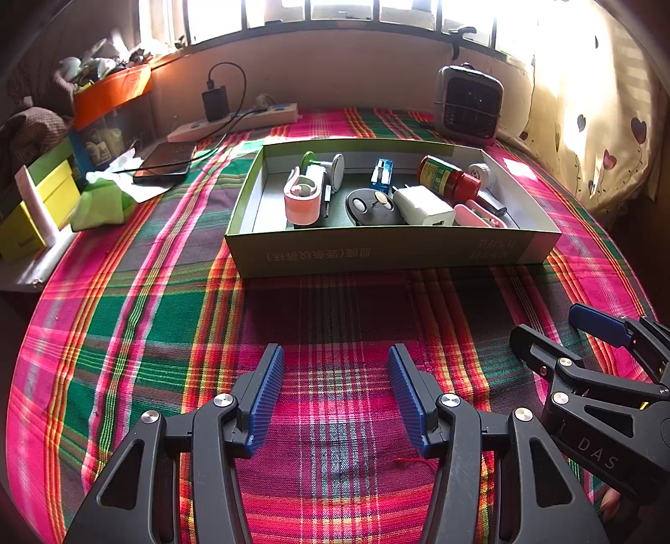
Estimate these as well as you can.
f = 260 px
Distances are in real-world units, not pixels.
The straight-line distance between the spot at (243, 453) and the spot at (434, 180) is 0.23 m.
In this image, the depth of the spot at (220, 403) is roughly 0.07 m.
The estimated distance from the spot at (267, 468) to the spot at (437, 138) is 0.46 m.
